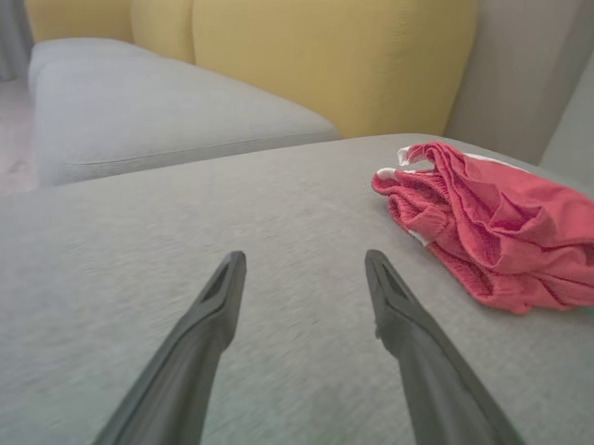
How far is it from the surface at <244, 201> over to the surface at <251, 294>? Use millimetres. About 104 millimetres.
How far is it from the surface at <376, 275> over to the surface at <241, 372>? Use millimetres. About 76 millimetres.
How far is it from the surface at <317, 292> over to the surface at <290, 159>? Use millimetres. About 221 millimetres.
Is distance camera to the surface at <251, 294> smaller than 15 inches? Yes.
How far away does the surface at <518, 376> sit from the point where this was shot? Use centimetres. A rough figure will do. About 14 centimetres.
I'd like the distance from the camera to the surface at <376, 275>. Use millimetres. About 93 millimetres.
